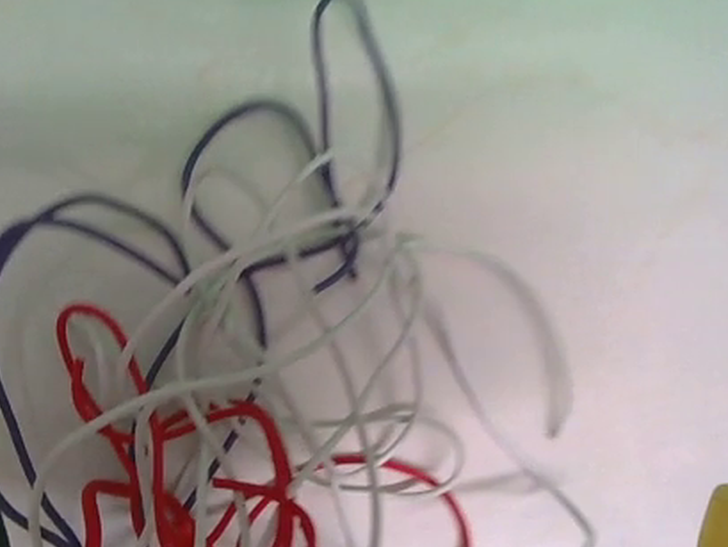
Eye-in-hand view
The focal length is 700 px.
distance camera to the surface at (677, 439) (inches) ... 8
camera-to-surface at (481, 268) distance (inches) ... 7
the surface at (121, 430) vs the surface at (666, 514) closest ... surface at (121, 430)
